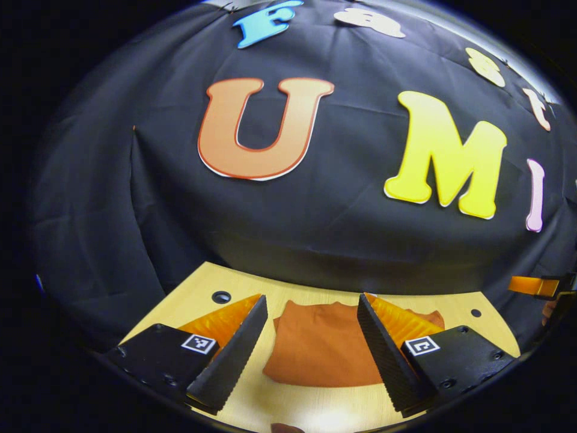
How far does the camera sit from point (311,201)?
39.9 cm
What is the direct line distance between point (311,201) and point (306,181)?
5.0 cm
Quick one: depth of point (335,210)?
39.5 cm
